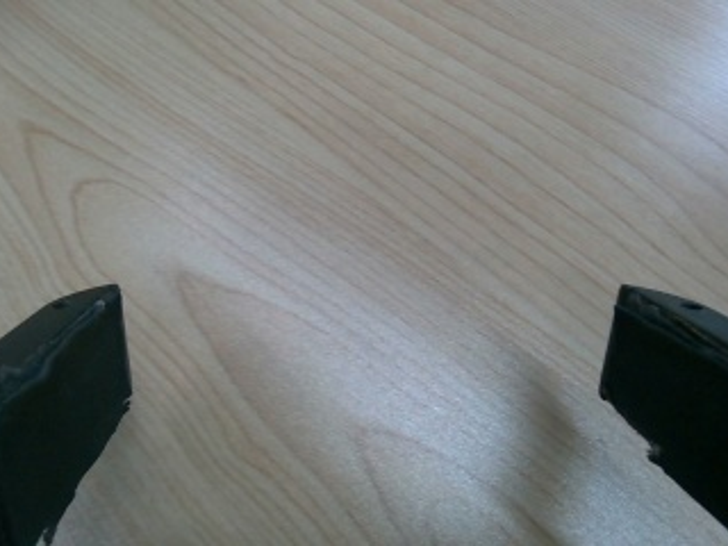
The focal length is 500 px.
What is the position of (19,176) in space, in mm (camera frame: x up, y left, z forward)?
(27, 96, 129)

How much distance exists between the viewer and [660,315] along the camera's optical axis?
0.079m

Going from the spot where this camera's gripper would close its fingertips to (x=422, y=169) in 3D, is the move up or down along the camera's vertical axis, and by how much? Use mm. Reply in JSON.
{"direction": "up", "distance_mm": 35}

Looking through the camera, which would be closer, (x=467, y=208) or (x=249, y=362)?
(x=249, y=362)

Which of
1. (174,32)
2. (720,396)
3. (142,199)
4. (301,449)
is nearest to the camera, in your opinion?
(720,396)

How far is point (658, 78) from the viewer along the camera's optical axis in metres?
0.162

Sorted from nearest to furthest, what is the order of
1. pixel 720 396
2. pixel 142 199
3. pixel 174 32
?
pixel 720 396, pixel 142 199, pixel 174 32

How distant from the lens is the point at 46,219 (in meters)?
0.124

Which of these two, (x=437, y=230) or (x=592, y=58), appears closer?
(x=437, y=230)

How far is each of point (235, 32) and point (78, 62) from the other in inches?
2.03

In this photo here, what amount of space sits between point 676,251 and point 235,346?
114 millimetres

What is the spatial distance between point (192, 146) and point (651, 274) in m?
0.127

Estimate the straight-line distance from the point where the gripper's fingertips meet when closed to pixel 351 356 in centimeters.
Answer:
1.3

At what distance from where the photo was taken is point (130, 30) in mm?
159

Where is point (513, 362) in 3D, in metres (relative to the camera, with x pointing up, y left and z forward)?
(-0.021, -0.034, 0.116)

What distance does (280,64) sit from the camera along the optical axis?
155 mm

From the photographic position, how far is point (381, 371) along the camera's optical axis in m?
0.113

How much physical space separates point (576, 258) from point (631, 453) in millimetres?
47

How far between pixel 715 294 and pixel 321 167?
10.4cm

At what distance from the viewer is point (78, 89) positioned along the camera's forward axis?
0.146m

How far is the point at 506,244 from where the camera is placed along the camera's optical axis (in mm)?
131

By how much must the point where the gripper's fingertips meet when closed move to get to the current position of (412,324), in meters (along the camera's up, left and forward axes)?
(-0.006, -0.013, 0.006)

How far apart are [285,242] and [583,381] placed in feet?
0.253

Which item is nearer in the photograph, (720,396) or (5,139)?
(720,396)

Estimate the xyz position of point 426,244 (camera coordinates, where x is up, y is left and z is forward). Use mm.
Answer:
(7, -16, 129)

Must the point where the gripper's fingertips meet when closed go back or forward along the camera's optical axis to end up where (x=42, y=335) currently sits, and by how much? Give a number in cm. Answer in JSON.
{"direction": "back", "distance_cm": 4.9}

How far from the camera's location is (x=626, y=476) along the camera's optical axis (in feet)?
0.351
